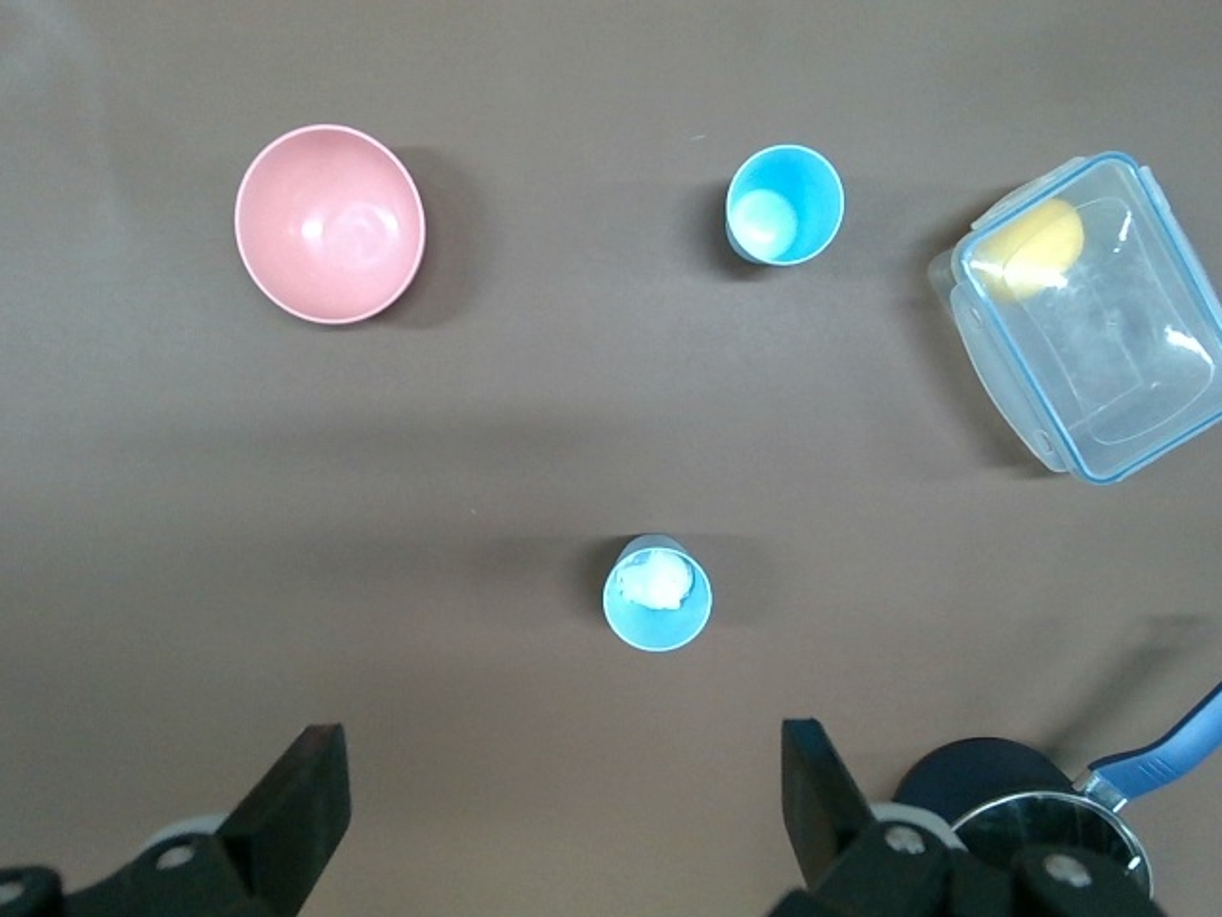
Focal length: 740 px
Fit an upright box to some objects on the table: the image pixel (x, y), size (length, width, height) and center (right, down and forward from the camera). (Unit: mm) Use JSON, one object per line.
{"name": "pink bowl", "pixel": [329, 222], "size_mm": [131, 129, 46], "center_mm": [-203, -170, 546]}
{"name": "blue cup", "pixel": [783, 203], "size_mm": [76, 69, 62], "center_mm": [122, -179, 529]}
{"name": "blue cup", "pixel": [657, 597], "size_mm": [77, 75, 64], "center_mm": [36, 101, 572]}

